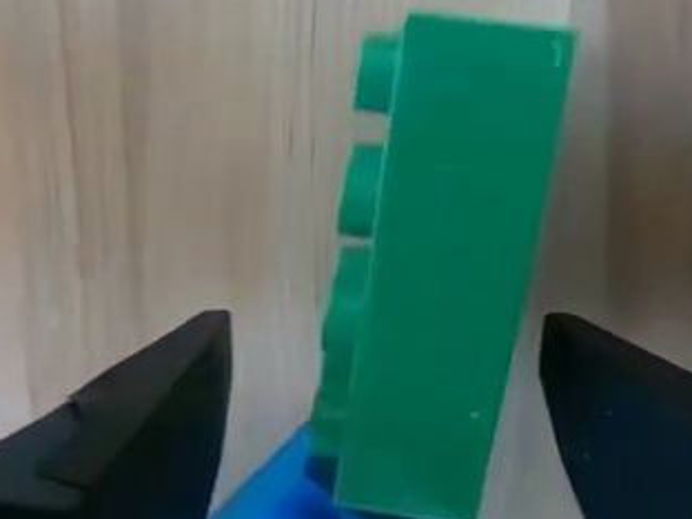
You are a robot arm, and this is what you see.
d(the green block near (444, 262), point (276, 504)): 2 inches.
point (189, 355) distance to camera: 3 inches.
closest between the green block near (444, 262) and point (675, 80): The green block near (444, 262).
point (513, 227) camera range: 3 inches.
